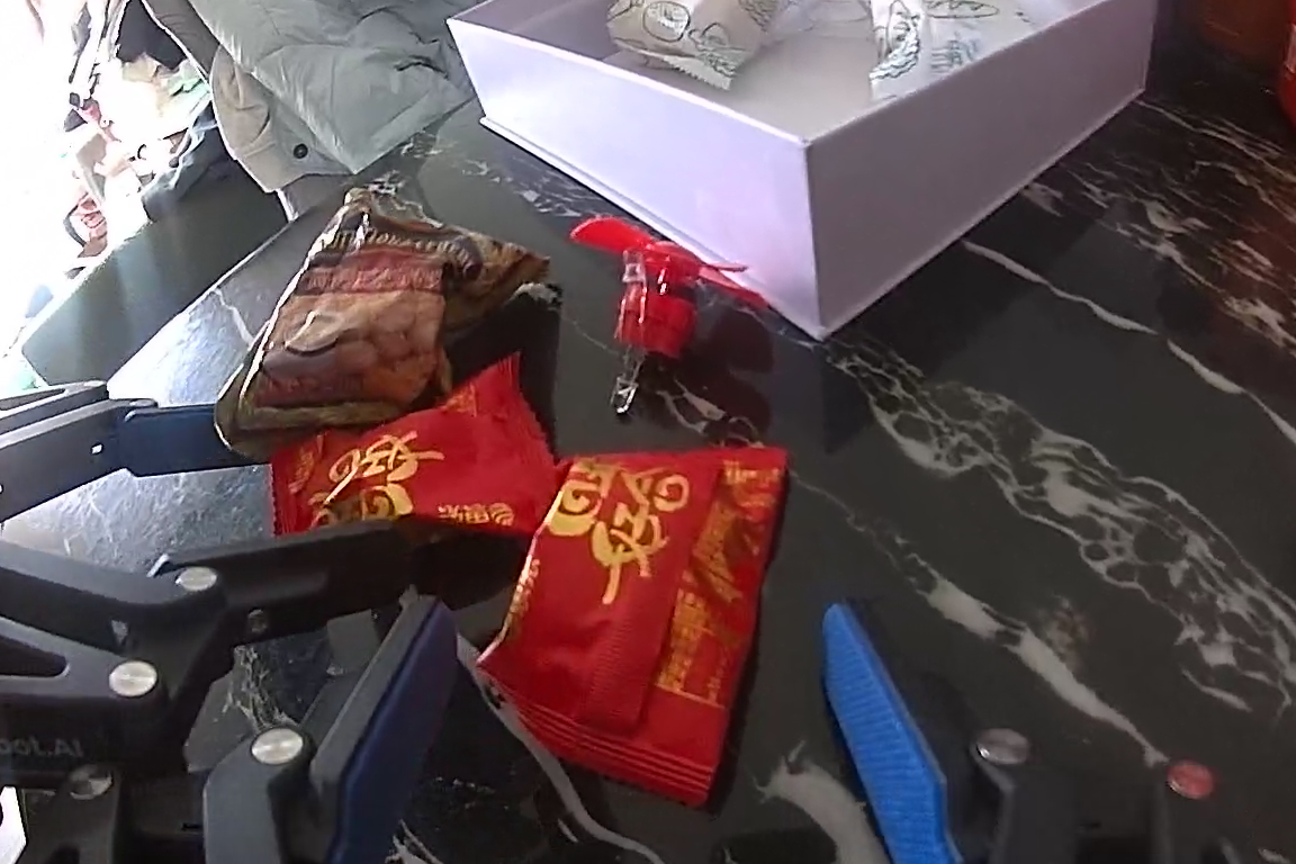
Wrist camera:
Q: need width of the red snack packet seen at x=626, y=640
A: 5 centimeters
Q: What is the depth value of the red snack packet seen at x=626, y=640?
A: 12 centimeters
